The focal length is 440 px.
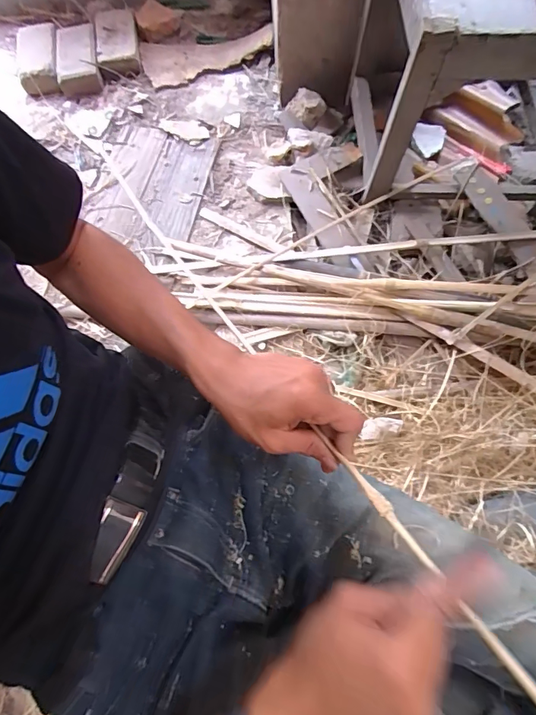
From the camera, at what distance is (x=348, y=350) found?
35.33 inches

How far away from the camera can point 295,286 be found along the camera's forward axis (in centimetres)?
93.5

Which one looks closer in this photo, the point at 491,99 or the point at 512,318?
the point at 512,318

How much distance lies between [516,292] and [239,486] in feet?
2.30

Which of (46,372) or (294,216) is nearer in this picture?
(46,372)

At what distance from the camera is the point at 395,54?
3.442 ft

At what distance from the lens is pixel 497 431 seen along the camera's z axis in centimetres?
84.3

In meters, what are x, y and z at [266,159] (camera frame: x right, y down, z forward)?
(-0.004, -0.488, 1.094)

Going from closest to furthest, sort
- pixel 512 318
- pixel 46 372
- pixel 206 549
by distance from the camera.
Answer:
pixel 46 372 → pixel 206 549 → pixel 512 318

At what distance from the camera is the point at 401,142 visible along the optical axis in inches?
33.74

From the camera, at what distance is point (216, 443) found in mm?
476

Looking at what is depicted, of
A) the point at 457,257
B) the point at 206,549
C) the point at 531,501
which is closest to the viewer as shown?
the point at 206,549

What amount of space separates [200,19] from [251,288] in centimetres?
93.8

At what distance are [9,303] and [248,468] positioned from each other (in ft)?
0.91

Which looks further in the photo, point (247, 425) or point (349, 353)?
point (349, 353)

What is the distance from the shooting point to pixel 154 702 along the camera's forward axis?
1.315 feet

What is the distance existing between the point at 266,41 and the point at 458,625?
1408 mm

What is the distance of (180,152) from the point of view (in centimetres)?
112.2

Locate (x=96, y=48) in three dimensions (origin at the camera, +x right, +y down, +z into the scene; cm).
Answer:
(-47.1, -84.7, 121.8)

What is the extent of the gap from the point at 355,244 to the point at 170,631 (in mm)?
809

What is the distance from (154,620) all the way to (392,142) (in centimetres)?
87.2

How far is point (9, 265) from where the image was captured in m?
0.30

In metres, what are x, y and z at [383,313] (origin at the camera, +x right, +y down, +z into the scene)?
(0.236, -0.089, 0.905)
